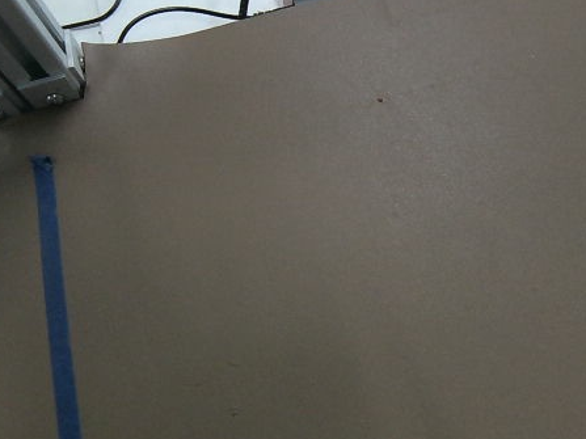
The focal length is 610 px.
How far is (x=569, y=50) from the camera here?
0.330 meters

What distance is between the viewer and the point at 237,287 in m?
0.300

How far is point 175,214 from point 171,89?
0.252 ft

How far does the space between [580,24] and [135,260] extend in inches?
10.95

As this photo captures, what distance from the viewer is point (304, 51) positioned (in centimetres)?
34.6

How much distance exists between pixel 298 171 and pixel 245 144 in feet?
0.109

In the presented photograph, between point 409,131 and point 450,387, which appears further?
point 409,131

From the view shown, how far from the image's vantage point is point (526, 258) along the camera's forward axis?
0.955 ft

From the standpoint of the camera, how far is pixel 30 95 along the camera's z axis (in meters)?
0.331

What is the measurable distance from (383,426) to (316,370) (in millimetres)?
38

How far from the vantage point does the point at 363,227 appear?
0.305 metres

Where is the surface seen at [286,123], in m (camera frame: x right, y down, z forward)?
(-0.004, -0.052, 0.330)

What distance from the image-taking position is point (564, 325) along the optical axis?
0.912 feet

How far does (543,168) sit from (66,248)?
0.248 m

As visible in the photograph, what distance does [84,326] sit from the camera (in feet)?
0.986

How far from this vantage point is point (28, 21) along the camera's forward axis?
0.287 metres

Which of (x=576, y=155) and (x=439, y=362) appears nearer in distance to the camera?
(x=439, y=362)

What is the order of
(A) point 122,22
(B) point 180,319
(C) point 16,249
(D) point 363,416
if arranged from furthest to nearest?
(A) point 122,22
(C) point 16,249
(B) point 180,319
(D) point 363,416

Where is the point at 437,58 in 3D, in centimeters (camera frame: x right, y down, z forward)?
(8.2, -9.1, 33.7)

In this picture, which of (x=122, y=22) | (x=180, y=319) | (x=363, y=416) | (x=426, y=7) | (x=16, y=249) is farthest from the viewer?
(x=122, y=22)

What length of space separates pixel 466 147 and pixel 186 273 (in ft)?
0.519

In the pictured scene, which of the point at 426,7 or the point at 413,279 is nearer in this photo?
the point at 413,279

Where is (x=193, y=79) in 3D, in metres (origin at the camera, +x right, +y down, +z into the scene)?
(-0.057, -0.080, 0.346)
